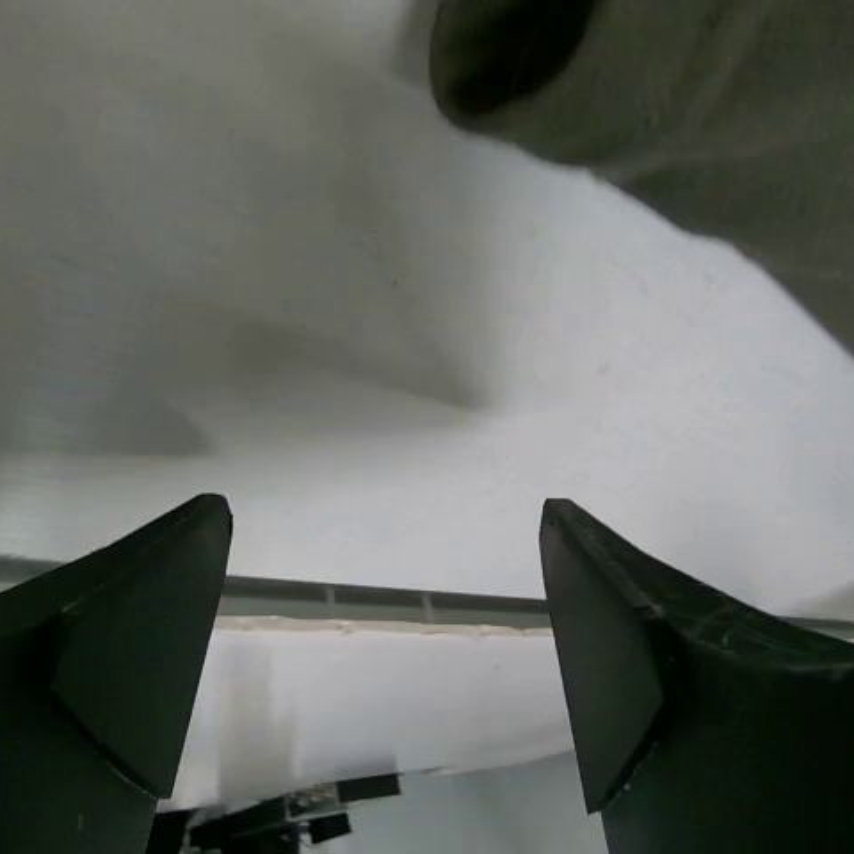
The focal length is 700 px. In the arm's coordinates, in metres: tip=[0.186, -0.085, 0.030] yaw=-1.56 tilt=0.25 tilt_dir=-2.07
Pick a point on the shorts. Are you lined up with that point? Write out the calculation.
Shorts: pixel (741, 145)
Going straight down, the gripper lands at: (360, 420)
Error right in the image ≈ 0.064 m
Error up in the image ≈ 0.066 m
Image right, in the arm's axes = (cos(yaw), sin(yaw)) = (cos(-1.56), sin(-1.56)) = (0.011, -1.000)
Image up, in the arm's axes = (-sin(yaw), cos(yaw)) = (1.000, 0.011)
Move = error right × image right + error up × image up = 0.064 × (0.011, -1.000) + 0.066 × (1.000, 0.011) = (0.067, -0.063) m
Goal = tip + move = (0.186, -0.085) + (0.067, -0.063) = (0.253, -0.148) m
Length of the move = √(0.067² + (-0.063)²) = 0.092 m
Lined up (within 0.02 m)? 0.092 ≥ 0.02, so no
